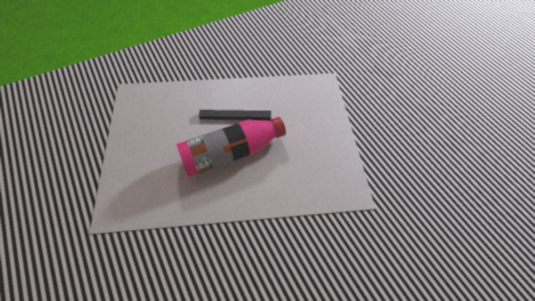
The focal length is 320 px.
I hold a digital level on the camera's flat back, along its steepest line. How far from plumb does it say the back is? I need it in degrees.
~58 deg
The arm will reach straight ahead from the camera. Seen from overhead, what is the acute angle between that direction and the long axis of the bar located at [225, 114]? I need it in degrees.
~86 deg
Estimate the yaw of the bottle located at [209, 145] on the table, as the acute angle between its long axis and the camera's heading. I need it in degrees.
~63 deg
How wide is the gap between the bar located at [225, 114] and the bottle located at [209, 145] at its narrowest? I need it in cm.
~2.1 cm
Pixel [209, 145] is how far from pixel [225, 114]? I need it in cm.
~9.4 cm
